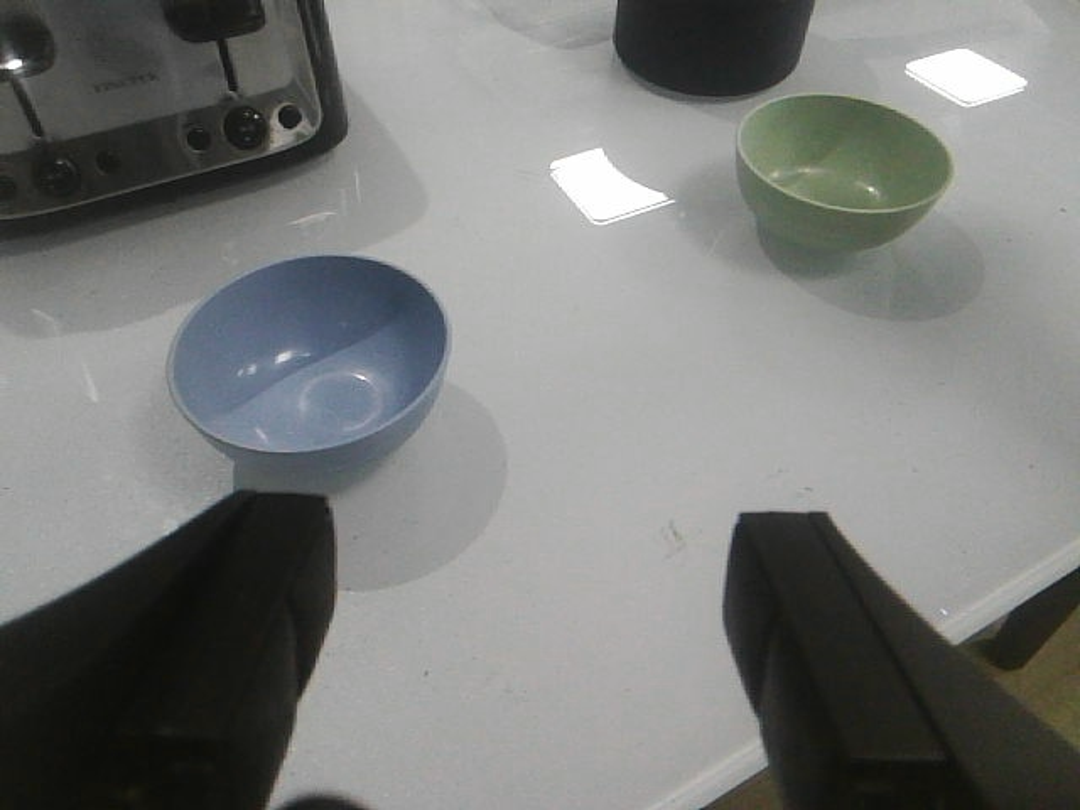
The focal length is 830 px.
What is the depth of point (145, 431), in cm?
43.0
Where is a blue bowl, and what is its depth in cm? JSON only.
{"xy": [313, 361], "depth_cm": 44.9}
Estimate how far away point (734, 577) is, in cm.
10.9
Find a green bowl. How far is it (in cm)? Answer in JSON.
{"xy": [841, 172], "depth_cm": 58.7}
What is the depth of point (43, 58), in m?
0.46
